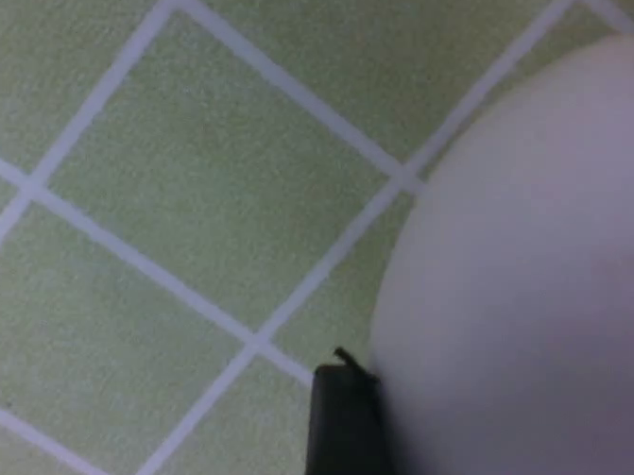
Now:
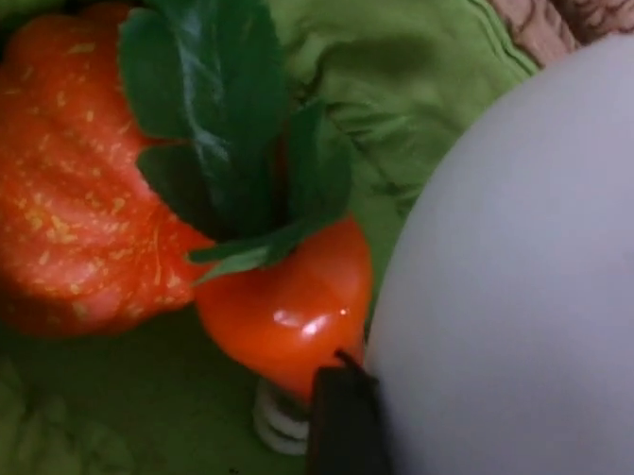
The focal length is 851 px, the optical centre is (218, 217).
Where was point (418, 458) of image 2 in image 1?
moved
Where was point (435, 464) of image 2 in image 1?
moved
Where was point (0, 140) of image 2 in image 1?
out of view
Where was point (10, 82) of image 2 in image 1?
out of view
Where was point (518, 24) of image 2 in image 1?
out of view
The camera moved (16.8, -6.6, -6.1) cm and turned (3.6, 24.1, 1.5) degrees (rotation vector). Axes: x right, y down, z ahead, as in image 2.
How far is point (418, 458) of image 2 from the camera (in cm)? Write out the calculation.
Same point in image 1: it moved, so can't triangulate
Depth ≈ 10.2 cm
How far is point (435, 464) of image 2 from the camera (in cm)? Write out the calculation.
Same point in image 1: it moved, so can't triangulate
Depth ≈ 10.0 cm
